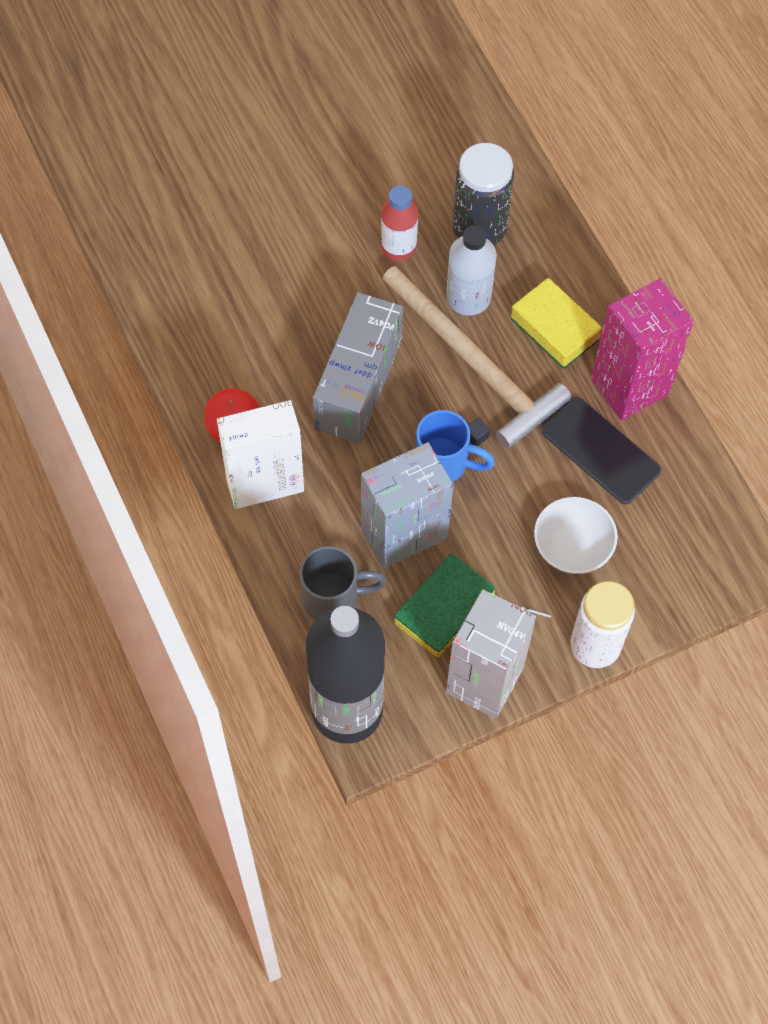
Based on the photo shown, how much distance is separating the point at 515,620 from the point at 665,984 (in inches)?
43.32

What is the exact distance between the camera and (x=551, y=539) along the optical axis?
2.305m

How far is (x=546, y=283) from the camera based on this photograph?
2.425m

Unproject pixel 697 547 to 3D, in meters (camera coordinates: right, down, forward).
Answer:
(0.400, 0.045, 2.308)

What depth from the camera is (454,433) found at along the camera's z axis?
234.0 centimetres

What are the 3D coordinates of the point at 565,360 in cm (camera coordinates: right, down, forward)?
(24.0, -20.0, 239.1)

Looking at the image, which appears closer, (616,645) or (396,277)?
(616,645)

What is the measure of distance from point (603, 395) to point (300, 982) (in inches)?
44.49

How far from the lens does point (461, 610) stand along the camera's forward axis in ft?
7.355

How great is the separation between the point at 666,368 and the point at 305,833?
1.116m

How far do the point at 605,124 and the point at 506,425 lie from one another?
144.1 centimetres

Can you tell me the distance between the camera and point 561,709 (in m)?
3.100

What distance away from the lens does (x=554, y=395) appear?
7.761 ft

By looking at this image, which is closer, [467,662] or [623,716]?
[467,662]

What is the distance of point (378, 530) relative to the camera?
7.273 ft

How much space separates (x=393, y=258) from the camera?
2.475 m

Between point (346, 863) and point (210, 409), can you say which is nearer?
point (210, 409)
